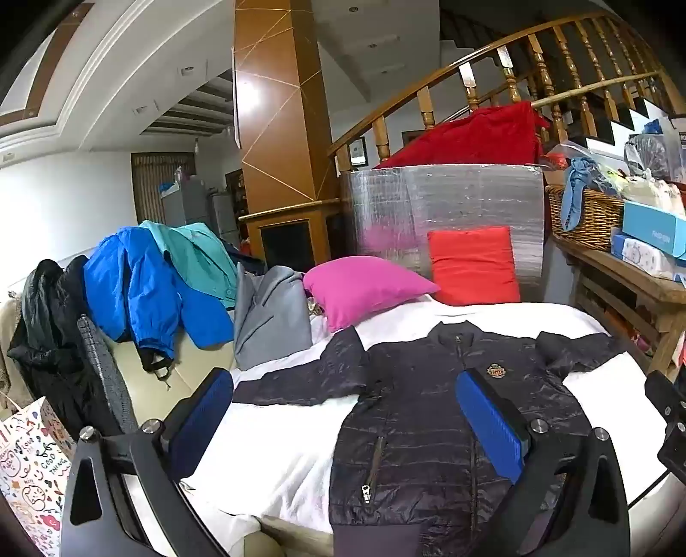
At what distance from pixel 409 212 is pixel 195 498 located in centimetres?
128.1

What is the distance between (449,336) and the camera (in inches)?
27.69

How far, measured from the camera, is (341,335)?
618mm

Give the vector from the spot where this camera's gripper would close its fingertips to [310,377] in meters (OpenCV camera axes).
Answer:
(-0.080, 0.169, 0.491)

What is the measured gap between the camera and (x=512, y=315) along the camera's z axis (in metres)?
0.781

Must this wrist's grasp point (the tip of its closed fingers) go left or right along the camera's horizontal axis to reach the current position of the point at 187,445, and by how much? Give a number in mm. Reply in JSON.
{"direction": "left", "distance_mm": 52}

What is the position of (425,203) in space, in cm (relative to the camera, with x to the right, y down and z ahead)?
(38.1, -41.8, 112.3)

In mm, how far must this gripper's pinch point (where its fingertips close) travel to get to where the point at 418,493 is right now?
328

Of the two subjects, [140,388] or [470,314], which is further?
[470,314]

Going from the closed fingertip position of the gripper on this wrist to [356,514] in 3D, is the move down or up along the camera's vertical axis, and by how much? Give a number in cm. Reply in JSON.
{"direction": "down", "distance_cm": 29.2}

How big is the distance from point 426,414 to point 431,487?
17.5cm

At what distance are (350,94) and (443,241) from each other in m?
3.548

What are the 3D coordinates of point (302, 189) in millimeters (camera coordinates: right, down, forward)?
(-176, -451, 1063)

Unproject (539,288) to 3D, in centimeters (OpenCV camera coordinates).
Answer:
(99.3, -3.0, 106.4)

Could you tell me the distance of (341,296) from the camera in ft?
2.566

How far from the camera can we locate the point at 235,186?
4376 millimetres

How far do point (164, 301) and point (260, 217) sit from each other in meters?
0.704

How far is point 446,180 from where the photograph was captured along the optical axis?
3.433ft

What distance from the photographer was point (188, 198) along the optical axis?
3.405 meters

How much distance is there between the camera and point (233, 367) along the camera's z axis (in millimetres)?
726

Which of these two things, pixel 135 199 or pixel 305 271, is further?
pixel 135 199

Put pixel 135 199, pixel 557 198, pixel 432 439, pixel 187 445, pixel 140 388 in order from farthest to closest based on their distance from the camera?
pixel 135 199 > pixel 557 198 > pixel 140 388 > pixel 432 439 > pixel 187 445

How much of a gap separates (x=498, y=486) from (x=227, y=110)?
4.775 m

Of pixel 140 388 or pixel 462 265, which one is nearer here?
pixel 140 388

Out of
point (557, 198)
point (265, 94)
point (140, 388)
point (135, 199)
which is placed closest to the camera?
point (140, 388)

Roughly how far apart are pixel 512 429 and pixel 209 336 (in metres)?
0.752

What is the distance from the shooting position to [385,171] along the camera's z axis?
1.104 m
